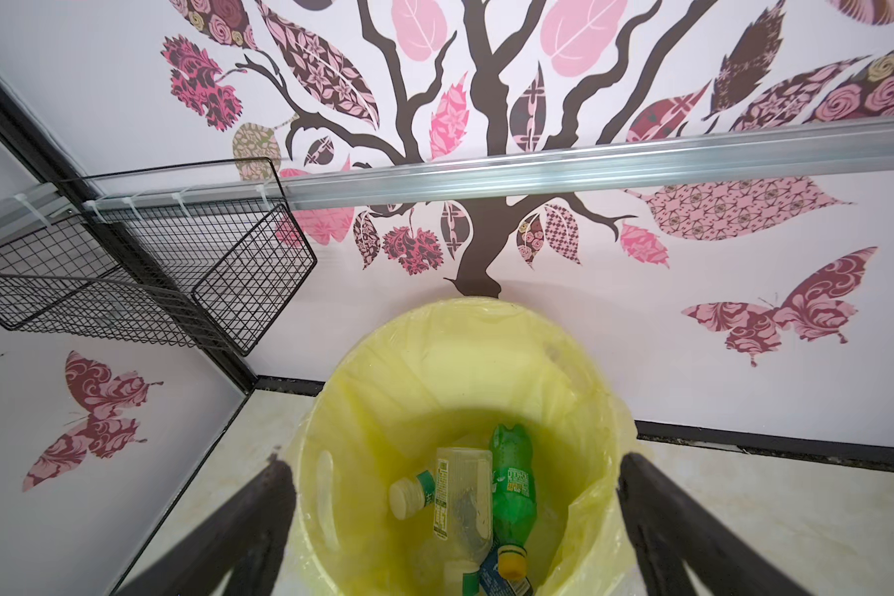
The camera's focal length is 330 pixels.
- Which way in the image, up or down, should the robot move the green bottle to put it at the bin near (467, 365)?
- Up
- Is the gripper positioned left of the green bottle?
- Yes
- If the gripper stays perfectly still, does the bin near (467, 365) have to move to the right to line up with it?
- No
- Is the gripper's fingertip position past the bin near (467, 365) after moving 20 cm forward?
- No
